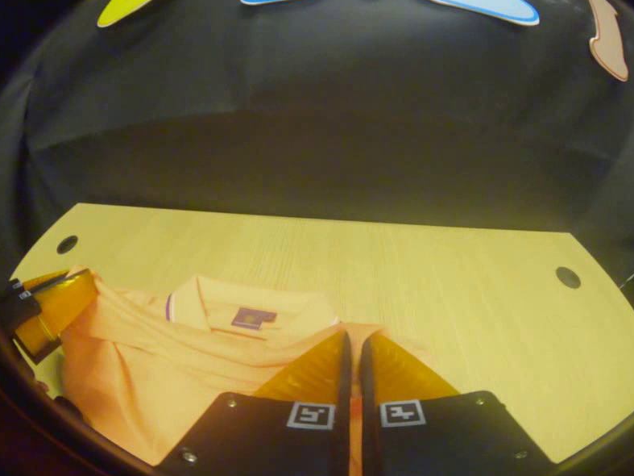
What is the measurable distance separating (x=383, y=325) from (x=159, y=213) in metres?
0.378

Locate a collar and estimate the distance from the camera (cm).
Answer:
(248, 308), 23.5 cm

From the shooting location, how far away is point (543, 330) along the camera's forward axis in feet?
0.608

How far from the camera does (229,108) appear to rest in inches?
10.32

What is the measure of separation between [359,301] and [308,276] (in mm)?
63

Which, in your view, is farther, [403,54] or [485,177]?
[485,177]

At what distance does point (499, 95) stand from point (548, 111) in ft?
0.303

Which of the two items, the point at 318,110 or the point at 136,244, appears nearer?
the point at 318,110

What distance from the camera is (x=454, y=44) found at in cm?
17.4

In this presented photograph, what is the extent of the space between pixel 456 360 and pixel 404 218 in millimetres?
233

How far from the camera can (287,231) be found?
1.117 ft

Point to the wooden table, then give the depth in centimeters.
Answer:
(466,316), 22.0 centimeters

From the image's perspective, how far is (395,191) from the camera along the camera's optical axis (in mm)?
323

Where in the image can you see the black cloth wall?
[353,138]

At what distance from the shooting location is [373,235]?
0.336 m

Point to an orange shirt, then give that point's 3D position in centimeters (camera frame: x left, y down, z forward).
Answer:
[159,365], at (14.4, 12.7, 17.0)

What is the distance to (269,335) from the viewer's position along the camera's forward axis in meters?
0.209

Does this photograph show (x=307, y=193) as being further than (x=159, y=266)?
Yes

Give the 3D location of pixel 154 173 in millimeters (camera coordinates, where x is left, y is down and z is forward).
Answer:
(258, -106, 332)

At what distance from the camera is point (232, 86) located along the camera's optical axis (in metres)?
0.243

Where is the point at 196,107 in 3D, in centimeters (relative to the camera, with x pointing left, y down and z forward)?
(15.9, -18.0, 26.2)
